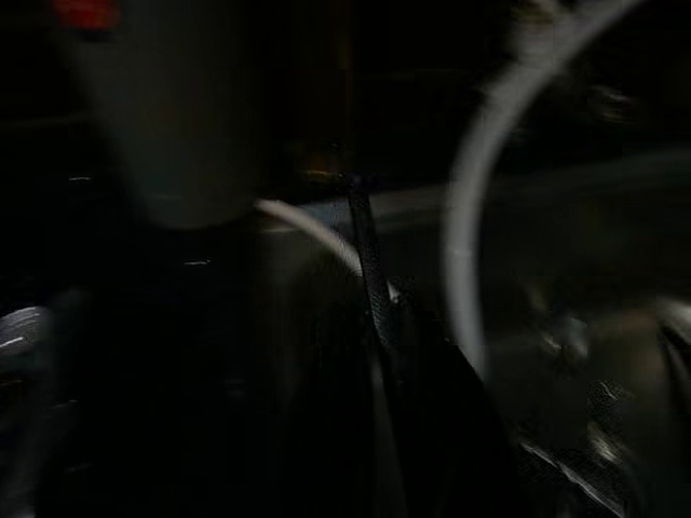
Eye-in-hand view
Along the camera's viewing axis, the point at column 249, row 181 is 13 in out.
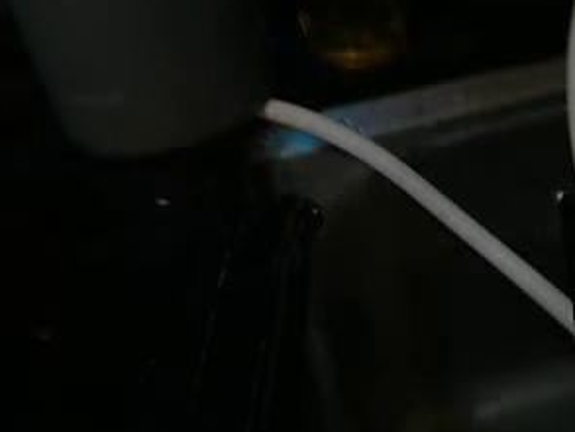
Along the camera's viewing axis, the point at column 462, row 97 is 16 in out.
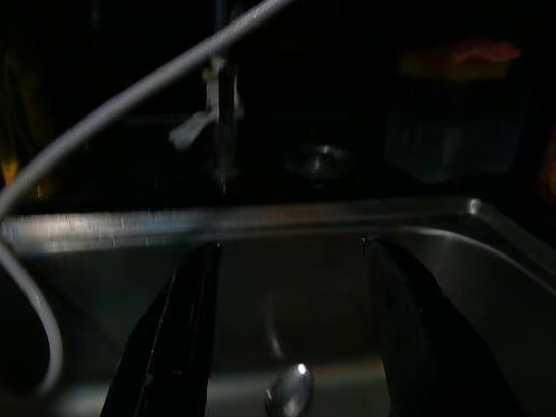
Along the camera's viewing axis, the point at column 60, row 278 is 14 in out.
